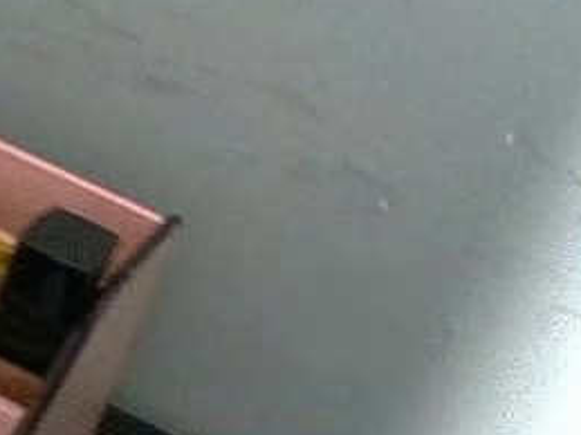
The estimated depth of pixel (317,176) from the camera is 429 mm.
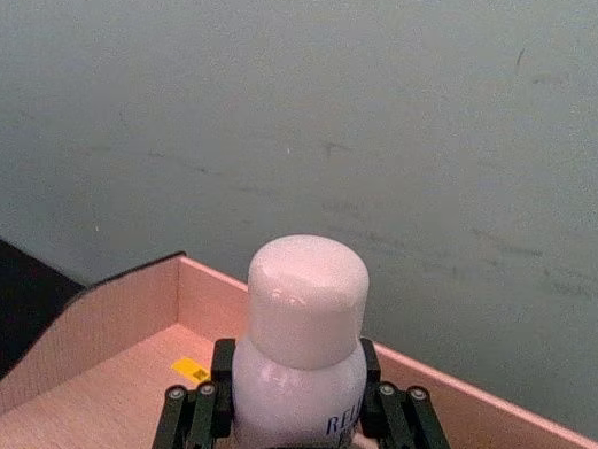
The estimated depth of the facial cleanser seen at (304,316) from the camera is 118 mm.
